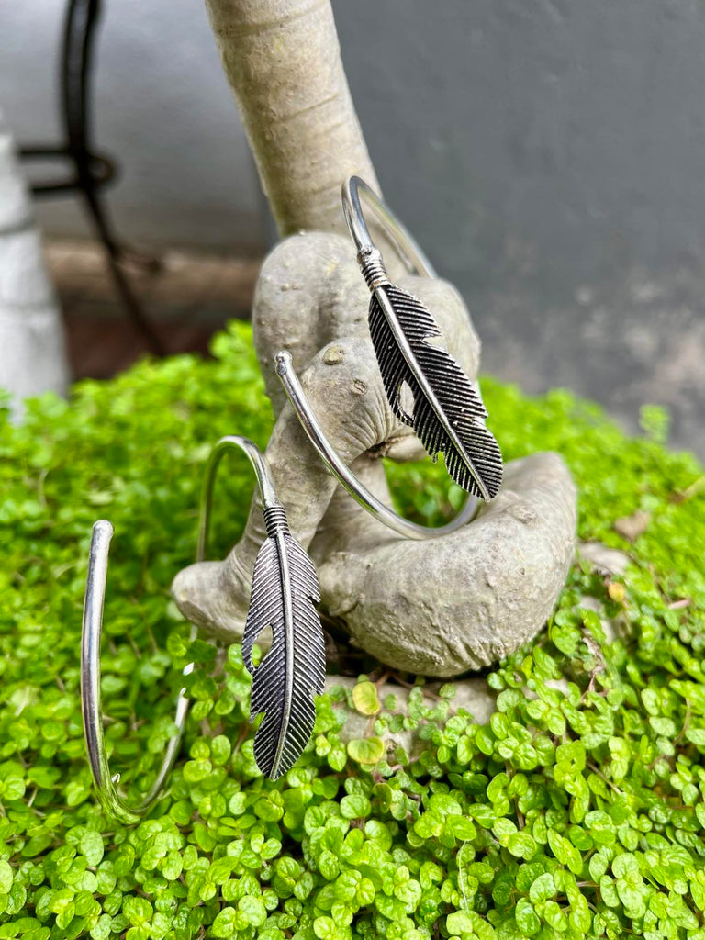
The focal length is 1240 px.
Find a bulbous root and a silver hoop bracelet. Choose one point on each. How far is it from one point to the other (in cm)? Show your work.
Bulbous root: pixel (352, 546), depth ≈ 22.3 cm
Silver hoop bracelet: pixel (267, 608), depth ≈ 18.5 cm
Difference across the image ≈ 1.4 cm
Depth difference = 22.3 - 18.5 = 3.8 cm
Straight-line distance = √(difference across the image² + depth difference²) = √(1.4² + 3.8²) = 4.0 cm
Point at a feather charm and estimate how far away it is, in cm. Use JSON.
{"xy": [287, 647], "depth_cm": 18.3}
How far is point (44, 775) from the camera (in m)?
0.209
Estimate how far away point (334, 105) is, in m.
0.225
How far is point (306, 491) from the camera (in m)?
0.206
